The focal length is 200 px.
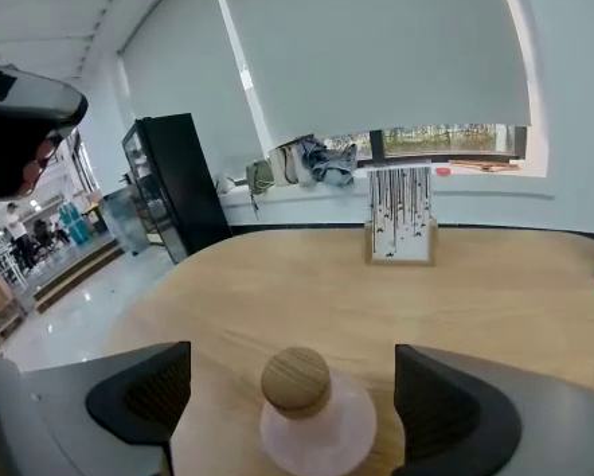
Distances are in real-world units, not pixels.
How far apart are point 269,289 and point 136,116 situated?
3.017 meters

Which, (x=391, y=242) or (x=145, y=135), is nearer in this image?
(x=391, y=242)

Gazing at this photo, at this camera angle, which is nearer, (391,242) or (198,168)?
(391,242)

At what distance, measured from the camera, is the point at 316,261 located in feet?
1.086

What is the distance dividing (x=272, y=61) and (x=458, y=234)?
1.515m

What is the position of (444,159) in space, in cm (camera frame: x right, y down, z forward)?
(89.8, -48.6, 105.2)

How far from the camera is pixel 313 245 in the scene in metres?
0.381

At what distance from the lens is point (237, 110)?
4.716 ft

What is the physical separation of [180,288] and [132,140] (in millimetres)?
1225

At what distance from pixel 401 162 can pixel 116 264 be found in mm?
3181

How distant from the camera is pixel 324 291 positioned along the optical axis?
260 millimetres

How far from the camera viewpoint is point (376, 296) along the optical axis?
0.228 meters

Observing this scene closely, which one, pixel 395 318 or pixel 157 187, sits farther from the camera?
pixel 157 187

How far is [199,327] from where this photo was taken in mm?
246

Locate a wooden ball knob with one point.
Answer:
(297, 379)

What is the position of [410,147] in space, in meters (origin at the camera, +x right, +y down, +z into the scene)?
(0.747, -0.600, 1.187)

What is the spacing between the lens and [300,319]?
0.740ft

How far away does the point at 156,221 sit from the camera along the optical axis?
4.256 feet
